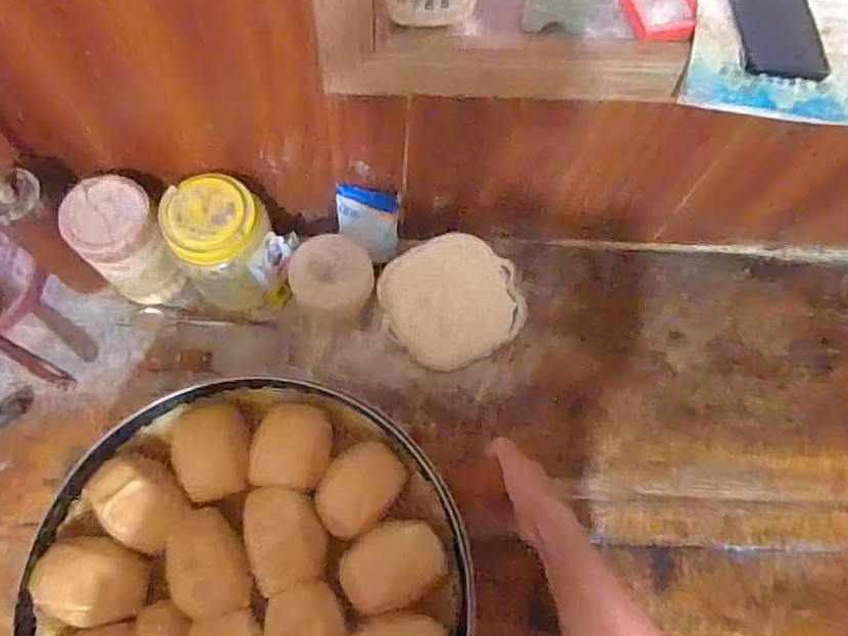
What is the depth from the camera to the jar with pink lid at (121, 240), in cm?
86.5
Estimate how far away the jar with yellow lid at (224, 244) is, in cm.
85.6
